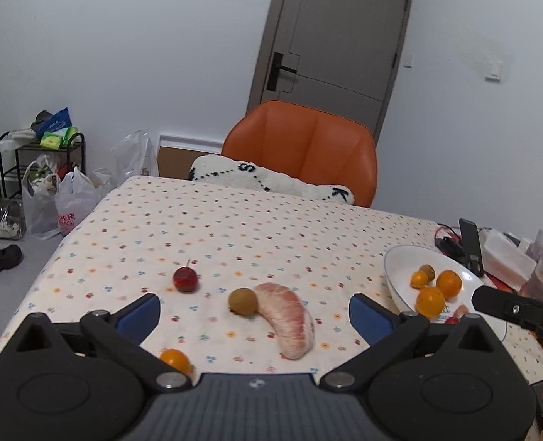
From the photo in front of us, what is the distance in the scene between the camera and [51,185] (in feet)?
3.84

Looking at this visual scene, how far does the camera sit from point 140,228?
0.35m

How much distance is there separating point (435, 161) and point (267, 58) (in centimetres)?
107.3

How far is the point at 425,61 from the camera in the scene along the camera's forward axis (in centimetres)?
129.5

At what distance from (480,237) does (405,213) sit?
38.29 inches

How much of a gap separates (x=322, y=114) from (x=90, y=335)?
0.93 metres

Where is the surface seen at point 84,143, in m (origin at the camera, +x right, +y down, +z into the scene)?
(-1.186, -0.503, 1.514)

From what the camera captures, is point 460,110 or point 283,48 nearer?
point 460,110

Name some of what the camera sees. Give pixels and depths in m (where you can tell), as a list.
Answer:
- cherry (184, 279): 0.268 m
- kumquat (176, 360)
- pomelo slice (290, 325): 0.248 m
- counter (220, 232): 0.389 m
- brown fruit (242, 301): 0.259 m

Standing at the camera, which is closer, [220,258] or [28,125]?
[220,258]

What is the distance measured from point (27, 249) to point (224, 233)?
1463mm

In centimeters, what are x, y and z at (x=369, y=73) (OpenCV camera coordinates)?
(63.2, -93.0, 158.3)

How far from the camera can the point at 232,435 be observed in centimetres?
4.2

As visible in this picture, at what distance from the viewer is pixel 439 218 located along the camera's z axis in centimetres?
120.0

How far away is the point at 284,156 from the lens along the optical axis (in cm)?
89.1

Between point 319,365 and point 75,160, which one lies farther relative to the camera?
point 75,160

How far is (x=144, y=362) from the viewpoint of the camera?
0.206ft

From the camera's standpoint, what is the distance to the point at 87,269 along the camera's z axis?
0.850ft
